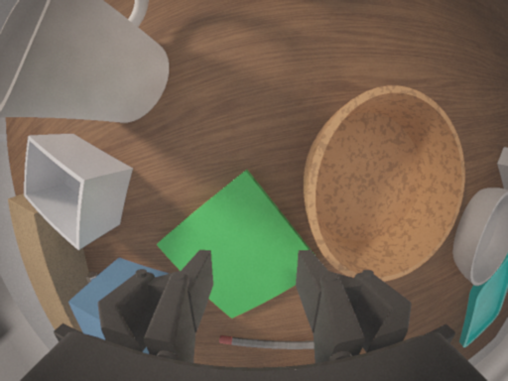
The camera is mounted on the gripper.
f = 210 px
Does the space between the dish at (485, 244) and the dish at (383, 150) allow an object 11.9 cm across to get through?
no
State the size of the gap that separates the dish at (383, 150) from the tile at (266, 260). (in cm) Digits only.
1.3
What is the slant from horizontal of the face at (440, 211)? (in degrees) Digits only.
84
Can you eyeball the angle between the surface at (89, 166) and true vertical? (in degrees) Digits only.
0
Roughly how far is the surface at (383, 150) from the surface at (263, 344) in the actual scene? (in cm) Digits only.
19.9
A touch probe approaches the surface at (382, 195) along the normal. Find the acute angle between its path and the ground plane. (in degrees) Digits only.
90
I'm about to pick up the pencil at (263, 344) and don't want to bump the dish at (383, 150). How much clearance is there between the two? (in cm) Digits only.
11.2
